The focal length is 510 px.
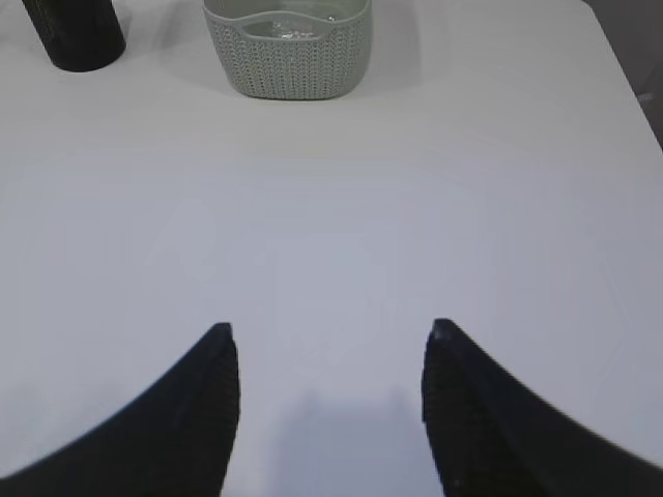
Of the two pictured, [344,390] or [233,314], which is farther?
[233,314]

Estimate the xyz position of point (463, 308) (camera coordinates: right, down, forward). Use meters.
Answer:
(0.094, 0.058, 0.370)

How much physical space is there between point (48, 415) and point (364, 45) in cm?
38.9

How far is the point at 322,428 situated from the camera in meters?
0.318

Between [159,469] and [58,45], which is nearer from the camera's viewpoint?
[159,469]

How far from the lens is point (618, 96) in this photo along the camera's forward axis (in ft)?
1.681

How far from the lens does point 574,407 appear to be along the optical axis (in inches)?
12.87

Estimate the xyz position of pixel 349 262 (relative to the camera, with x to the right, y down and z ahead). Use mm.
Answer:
(12, 26, 394)

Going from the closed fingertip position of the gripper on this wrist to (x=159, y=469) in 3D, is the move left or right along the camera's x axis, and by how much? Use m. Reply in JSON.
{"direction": "left", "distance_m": 0.022}

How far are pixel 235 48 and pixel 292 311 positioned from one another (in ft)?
0.804

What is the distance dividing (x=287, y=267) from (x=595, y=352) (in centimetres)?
22.4

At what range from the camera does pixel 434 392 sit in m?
0.110

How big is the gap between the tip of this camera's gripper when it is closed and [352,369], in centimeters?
23.1

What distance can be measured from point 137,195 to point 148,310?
11.5cm

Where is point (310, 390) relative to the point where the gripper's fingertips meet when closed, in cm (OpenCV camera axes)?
(-1.4, 8.1, 21.1)

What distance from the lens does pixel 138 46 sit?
0.565 meters

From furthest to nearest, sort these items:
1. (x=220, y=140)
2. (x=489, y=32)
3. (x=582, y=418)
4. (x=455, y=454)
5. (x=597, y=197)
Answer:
(x=489, y=32), (x=220, y=140), (x=597, y=197), (x=582, y=418), (x=455, y=454)

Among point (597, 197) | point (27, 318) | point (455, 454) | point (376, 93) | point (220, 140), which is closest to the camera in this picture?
point (455, 454)

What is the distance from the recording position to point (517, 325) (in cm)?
36.2

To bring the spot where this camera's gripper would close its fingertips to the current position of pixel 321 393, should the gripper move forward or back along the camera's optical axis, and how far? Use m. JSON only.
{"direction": "forward", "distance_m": 0.210}

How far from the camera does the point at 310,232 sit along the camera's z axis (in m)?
0.411

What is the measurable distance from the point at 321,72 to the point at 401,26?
169mm

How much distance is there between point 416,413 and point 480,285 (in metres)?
0.111

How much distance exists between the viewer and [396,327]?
14.16 inches

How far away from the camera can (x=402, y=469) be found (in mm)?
304

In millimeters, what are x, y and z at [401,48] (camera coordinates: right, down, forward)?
(75, -200, 564)
